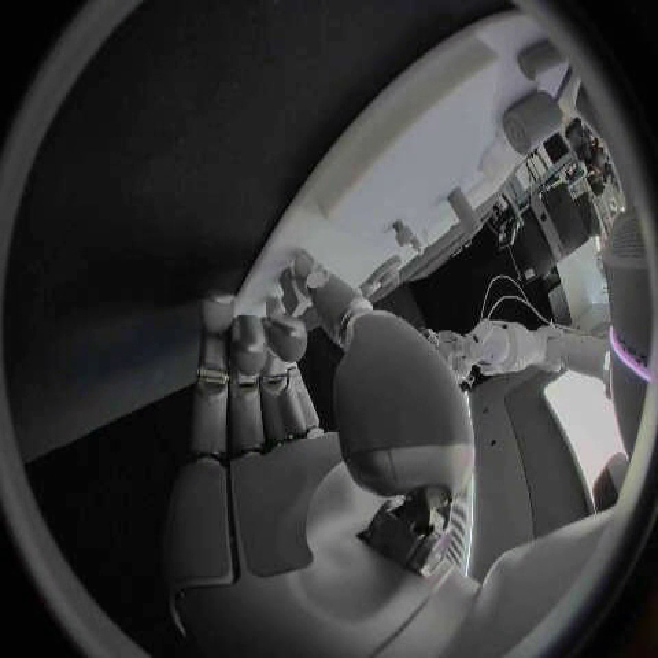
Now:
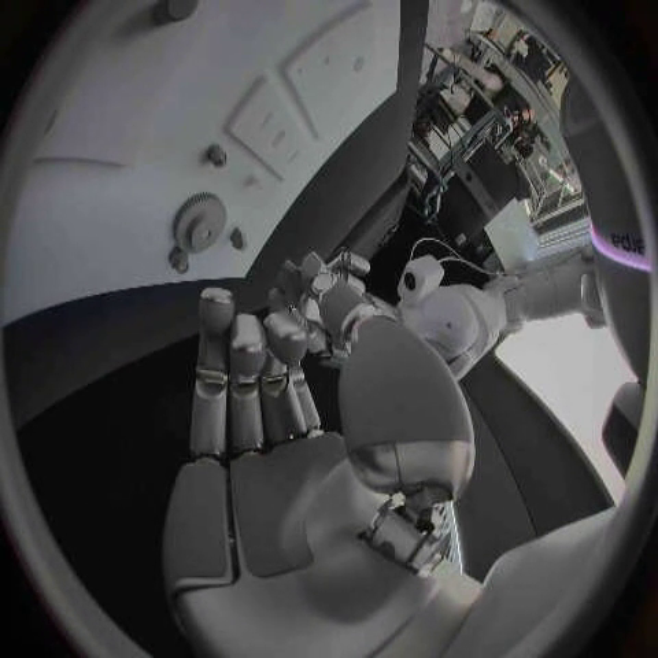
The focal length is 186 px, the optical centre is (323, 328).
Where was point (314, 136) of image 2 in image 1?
[449, 227]
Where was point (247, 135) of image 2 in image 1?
[426, 240]
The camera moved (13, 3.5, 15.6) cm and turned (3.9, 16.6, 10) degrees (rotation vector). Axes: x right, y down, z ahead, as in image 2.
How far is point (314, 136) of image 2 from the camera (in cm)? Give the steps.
Match in image 1: (449, 227)
Lens distortion: too large to triangulate
Depth by eye ≈ 19.0 cm
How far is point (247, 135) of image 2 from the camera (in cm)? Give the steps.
Match in image 1: (426, 240)
Lens distortion: too large to triangulate
Depth by eye ≈ 12.7 cm
